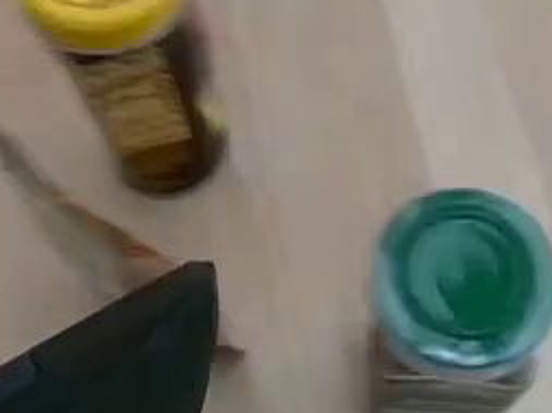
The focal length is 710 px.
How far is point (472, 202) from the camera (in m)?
0.172
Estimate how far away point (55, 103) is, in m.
0.312
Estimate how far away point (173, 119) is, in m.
0.254
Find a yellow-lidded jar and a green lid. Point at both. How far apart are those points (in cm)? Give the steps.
Yellow-lidded jar: pixel (108, 5), depth ≈ 20.2 cm
Green lid: pixel (465, 258), depth ≈ 16.6 cm
Gap in the image plane ≈ 11.9 cm
Depth gap = 20.2 − 16.6 = 3.6 cm
Total distance = √(gap in the image plane² + depth gap²) = √(11.9² + 3.6²) = 12.4 cm
